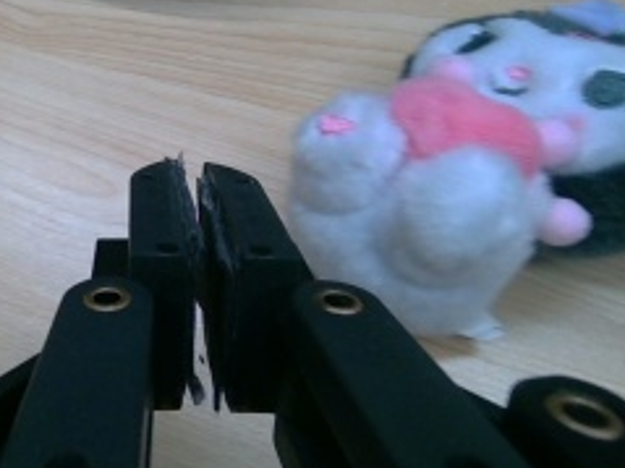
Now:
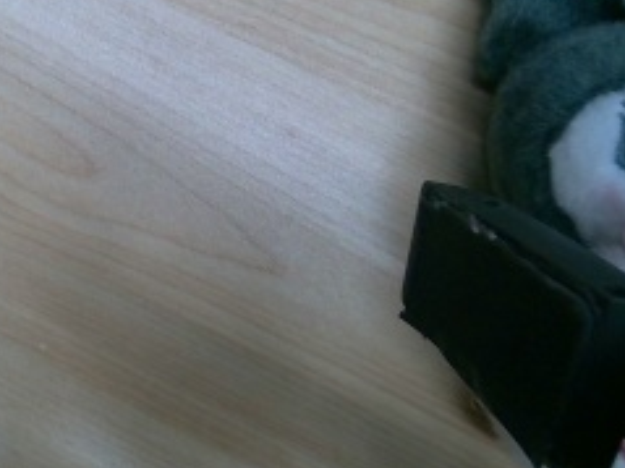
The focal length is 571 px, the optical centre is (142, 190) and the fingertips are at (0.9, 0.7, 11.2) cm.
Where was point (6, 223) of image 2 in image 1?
[50, 236]
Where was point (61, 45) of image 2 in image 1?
[83, 115]
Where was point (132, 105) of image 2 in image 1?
[141, 146]
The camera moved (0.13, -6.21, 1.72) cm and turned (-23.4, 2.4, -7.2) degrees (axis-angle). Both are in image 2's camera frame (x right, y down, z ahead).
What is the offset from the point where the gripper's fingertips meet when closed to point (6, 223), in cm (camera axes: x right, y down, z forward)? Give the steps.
Same point in image 1: (50, 236)
Lens distortion: small
With the camera's turn undone = (50, 236) rotated by (23.4, -2.4, 7.2) degrees = (29, -19)
Disparity in y = -19 - 223 = -242 px
Pixels from centre = -19 - 190 = -209 px
Depth = (focal length · move down - pixels from centre · move ahead) / disparity = (571 · (-6.21) - (-209) · 1.72) / (-242) = (-3545.91 - (-359.48)) / (-242) = -3186.43 / (-242) = 13.2 cm
Right of the camera = (x - centre x) · depth / focal length = (6 - 142) · 13.2 / 571 = -3.1 cm
Down from the camera = (y - centre y) · depth / focal length = (223 - 190) · 13.2 / 571 = 0.8 cm
Offset = (right, down, depth) - fingertips = (-3.1, 0.8, 13.2) - (0.9, 0.7, 11.2) = (-4.0, 0.1, 2.0) cm
Would closing now pinch that exact spot? no
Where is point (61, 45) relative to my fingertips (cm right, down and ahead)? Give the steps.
Same point in image 1: (83, 115)
Lens distortion: small
With the camera's turn undone = (83, 115) rotated by (23.4, -2.4, 7.2) degrees = (75, -162)
Disparity in y = -162 - 45 = -207 px
Pixels from centre = -162 - 190 = -352 px
Depth = (focal length · move down - pixels from centre · move ahead) / disparity = (571 · (-6.21) - (-352) · 1.72) / (-207) = (-3545.91 - (-605.44)) / (-207) = -2940.47 / (-207) = 14.2 cm
Right of the camera = (x - centre x) · depth / focal length = (61 - 142) · 14.2 / 571 = -2.0 cm
Down from the camera = (y - centre y) · depth / focal length = (45 - 190) · 14.2 / 571 = -3.6 cm
Offset = (right, down, depth) - fingertips = (-2.0, -3.6, 14.2) - (0.9, 0.7, 11.2) = (-2.9, -4.3, 3.0) cm
Would closing now pinch that exact spot? no
